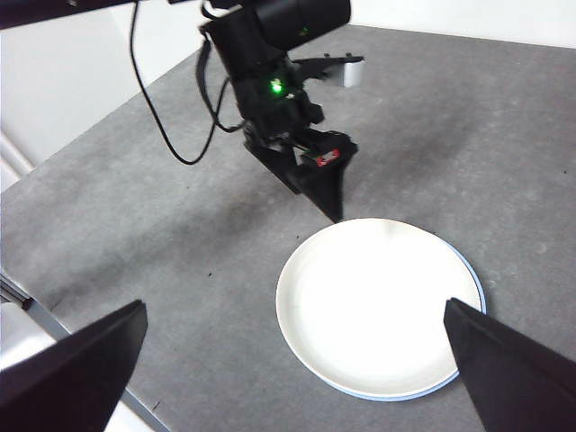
How far is it from the point at (301, 160) over to the white plate at pixel (378, 307)? Use cm. Format: JSON
Answer: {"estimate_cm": 17.9}
Is the white plate at pixel (378, 307) more than 30 cm from where the picture was taken? Format: JSON
Answer: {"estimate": true}
what depth is the point at (129, 106) at
Use cm. Format: JSON
Answer: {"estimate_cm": 82.9}
Can you tell how far the point at (4, 295) is from the camera? Use cm. Format: JSON
Answer: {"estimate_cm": 55.6}
i need the depth for the point at (381, 98)
Use cm. Format: JSON
Answer: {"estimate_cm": 67.3}
Which one's further back, the point at (50, 70) or the point at (301, 160)? Format: JSON
Answer: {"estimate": "point at (50, 70)"}
